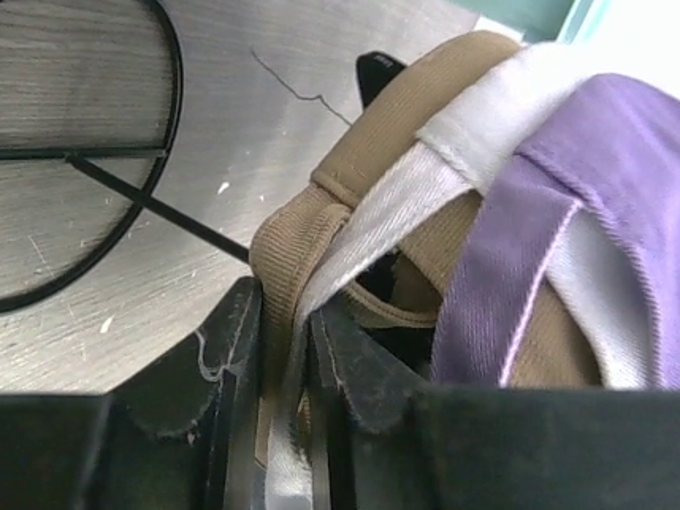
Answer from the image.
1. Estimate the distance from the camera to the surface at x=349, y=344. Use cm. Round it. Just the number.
10
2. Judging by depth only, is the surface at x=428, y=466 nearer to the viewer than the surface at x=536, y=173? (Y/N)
Y
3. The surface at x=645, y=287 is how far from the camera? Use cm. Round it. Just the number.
13
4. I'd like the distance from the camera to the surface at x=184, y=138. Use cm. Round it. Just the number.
31
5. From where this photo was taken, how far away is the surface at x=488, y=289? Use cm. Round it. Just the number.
12
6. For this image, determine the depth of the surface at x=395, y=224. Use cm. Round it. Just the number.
13
